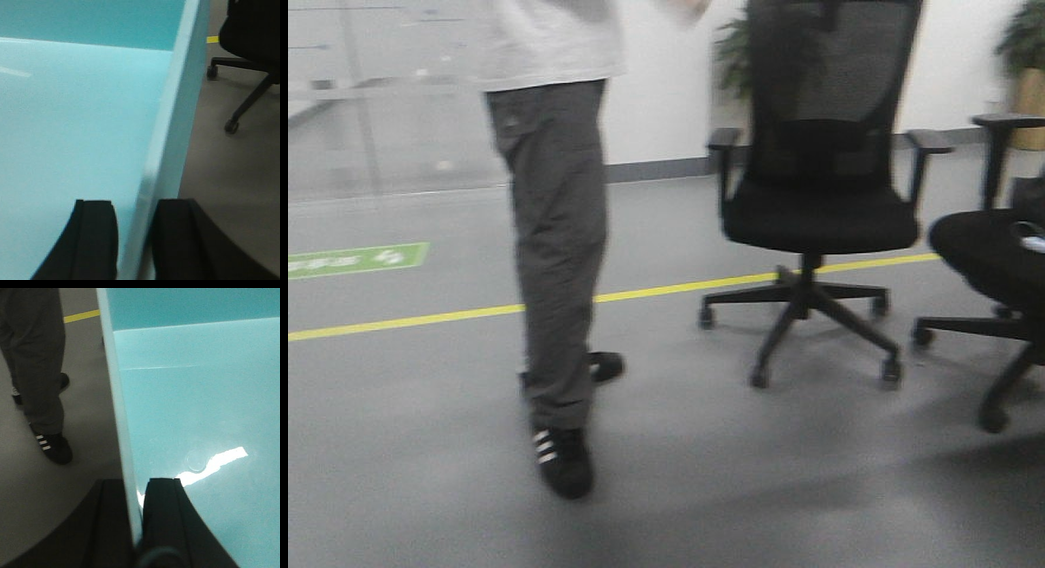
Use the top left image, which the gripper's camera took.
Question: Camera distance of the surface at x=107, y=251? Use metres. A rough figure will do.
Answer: It's roughly 0.09 m from the lens.

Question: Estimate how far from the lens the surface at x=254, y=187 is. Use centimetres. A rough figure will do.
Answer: The surface at x=254, y=187 sits about 103 cm away.

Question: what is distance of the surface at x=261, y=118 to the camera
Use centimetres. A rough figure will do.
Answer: 151 cm, roughly.

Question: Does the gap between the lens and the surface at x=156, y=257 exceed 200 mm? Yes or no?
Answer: no

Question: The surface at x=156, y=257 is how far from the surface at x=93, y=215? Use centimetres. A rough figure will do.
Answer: 2 cm

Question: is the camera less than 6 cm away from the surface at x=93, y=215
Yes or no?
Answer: no

